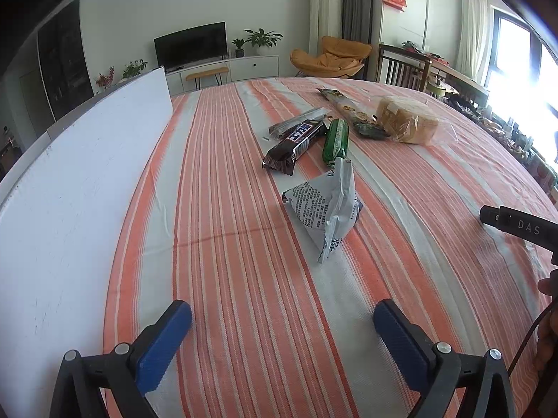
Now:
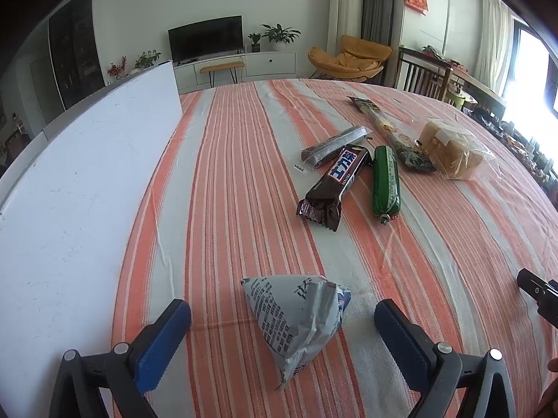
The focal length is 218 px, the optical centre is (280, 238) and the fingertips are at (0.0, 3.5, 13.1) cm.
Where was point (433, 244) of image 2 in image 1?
[380, 183]
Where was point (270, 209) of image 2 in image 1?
[243, 167]
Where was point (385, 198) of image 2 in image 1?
[331, 149]
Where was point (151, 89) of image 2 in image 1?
[146, 91]
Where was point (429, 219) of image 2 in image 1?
[378, 168]
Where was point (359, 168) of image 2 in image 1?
[313, 134]
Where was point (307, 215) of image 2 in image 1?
[269, 165]
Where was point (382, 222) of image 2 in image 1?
[330, 166]
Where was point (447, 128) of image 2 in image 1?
[399, 101]
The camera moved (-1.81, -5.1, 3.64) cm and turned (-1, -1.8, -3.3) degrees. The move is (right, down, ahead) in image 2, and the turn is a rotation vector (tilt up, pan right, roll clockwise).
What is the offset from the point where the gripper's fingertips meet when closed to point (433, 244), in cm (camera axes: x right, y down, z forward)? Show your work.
Same point in image 1: (380, 183)
Lens distortion: too large to triangulate
Depth ≈ 13.7 cm
Right of the camera ≈ 11.7 cm
Down from the camera ≈ 0.4 cm
From the fingertips = (right, down, depth) − fingertips = (11.7, 0.4, 13.7) − (0.0, 3.5, 13.1) = (11.7, -3.1, 0.6) cm
Would closing now pinch that exact spot? no
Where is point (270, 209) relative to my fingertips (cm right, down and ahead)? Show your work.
Same point in image 1: (243, 167)
Lens distortion: too large to triangulate
Depth ≈ 15.5 cm
Right of the camera = (x − centre x) × depth / focal length = (270 − 280) × 15.5 / 218 = -0.7 cm
Down from the camera = (y − centre y) × depth / focal length = (209 − 238) × 15.5 / 218 = -2.1 cm
From the fingertips = (right, down, depth) − fingertips = (-0.7, -2.1, 15.5) − (0.0, 3.5, 13.1) = (-0.7, -5.6, 2.4) cm
Would closing now pinch that exact spot? no
